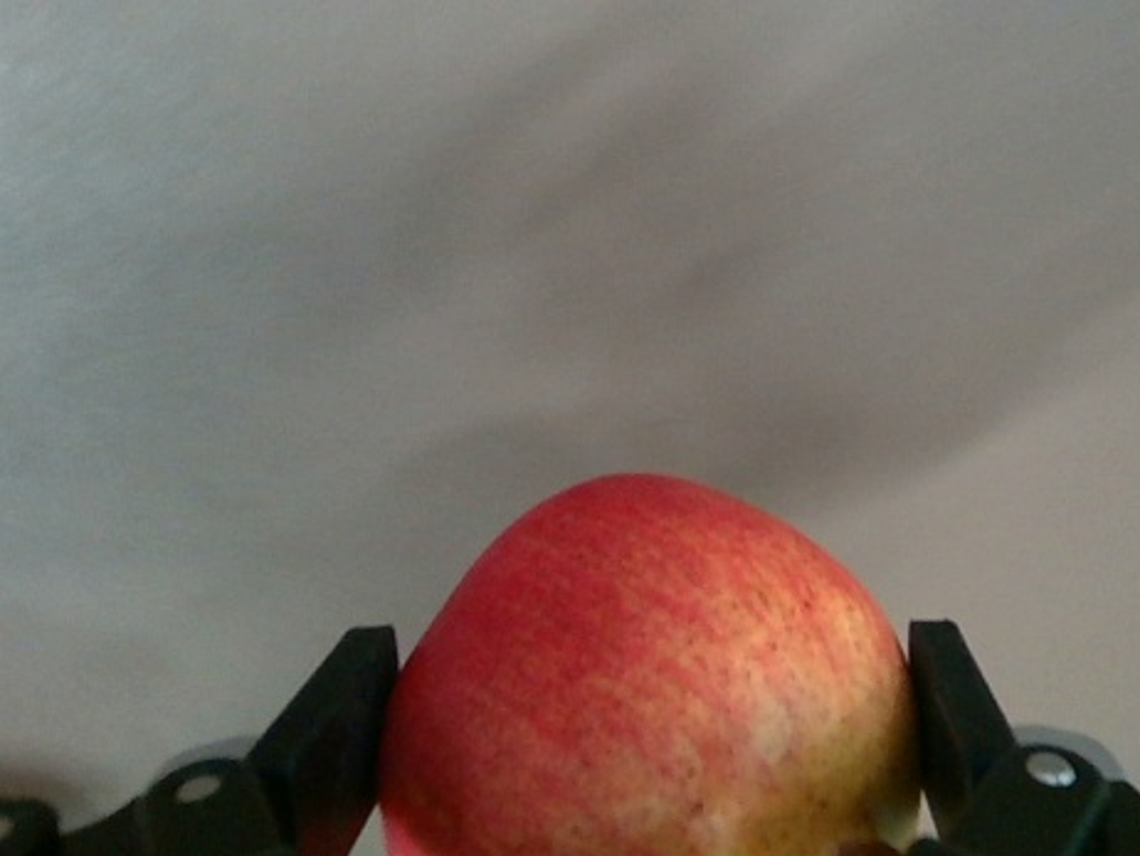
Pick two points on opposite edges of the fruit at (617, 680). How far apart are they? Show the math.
Actual size ≈ 7.3 cm
Endpoints: (400, 680), (906, 680)
Size in pixels = 906 − 400 = 506 px
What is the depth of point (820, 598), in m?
0.136
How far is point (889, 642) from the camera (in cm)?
14.3
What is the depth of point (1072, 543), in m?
0.248
